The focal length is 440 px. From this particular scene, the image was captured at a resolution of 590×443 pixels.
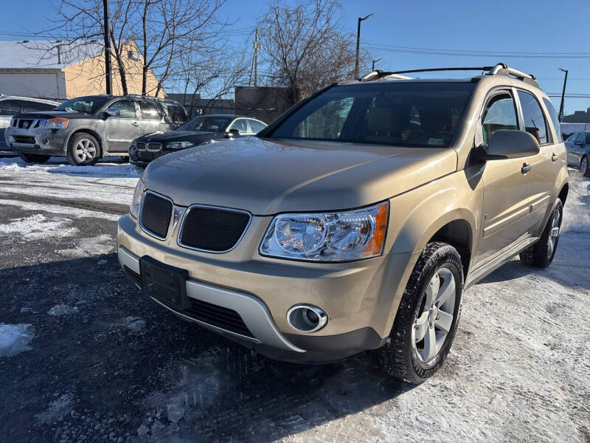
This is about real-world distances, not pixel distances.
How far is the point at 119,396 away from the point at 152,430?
0.33 meters

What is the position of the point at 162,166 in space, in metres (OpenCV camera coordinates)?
(-0.81, -0.34, 2.69)

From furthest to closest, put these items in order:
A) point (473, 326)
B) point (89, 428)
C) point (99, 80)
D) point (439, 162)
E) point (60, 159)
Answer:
point (99, 80) > point (60, 159) > point (473, 326) > point (439, 162) > point (89, 428)

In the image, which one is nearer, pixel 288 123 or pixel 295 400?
pixel 295 400

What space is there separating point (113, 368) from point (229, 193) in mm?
1255

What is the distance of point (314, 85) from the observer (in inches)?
877

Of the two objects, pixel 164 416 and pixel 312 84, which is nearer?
pixel 164 416

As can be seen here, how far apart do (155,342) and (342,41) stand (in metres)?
21.3

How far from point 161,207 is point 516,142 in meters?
2.14

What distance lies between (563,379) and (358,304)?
1555 millimetres

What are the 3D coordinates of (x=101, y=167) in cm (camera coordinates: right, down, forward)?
(-459, -127, 1037)

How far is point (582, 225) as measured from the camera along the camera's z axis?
693 centimetres

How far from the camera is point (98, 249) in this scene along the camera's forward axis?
175 inches

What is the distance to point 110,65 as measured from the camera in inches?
632

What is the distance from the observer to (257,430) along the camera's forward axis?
6.74 ft

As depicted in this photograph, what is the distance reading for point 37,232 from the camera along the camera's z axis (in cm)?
493

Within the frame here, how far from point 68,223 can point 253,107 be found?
20.5 metres

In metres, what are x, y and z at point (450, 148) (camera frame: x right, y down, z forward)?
(0.93, -0.44, 2.62)

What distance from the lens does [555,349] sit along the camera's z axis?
293 centimetres

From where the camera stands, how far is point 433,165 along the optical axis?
235 cm

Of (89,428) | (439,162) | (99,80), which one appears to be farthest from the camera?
(99,80)

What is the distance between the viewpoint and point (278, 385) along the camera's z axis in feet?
7.88
